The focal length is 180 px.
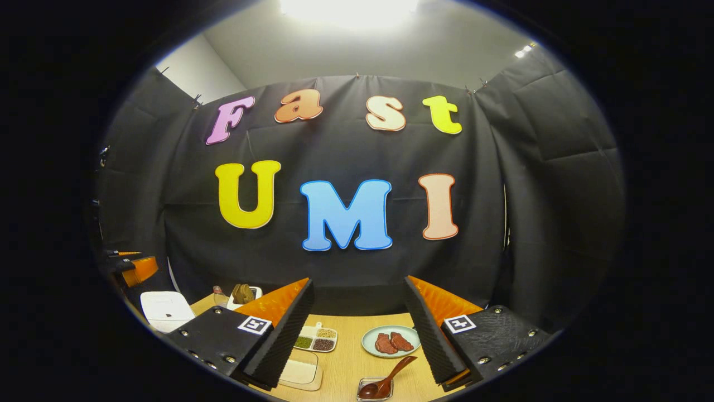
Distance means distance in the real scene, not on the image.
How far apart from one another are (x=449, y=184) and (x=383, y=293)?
589 mm

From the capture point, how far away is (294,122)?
690 millimetres

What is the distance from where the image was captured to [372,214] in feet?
2.211

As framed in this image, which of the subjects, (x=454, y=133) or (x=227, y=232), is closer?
(x=227, y=232)

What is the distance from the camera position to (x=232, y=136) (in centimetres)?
66.0

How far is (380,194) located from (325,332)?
641mm

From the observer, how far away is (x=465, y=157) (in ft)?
2.324

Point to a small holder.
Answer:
(363, 388)

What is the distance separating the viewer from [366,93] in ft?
2.435

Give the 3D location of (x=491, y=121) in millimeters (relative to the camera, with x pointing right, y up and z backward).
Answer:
(741, 523, -685)

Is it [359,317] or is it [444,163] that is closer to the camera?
[359,317]

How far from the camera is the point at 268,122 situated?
0.685 m

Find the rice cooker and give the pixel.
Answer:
(166, 310)

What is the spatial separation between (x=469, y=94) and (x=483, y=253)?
108.8 centimetres

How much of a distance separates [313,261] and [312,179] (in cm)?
36.2

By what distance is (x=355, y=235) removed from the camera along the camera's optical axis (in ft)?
2.194

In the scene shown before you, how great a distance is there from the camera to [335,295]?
25.09 inches

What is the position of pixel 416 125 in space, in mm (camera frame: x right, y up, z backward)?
(273, 419, -726)
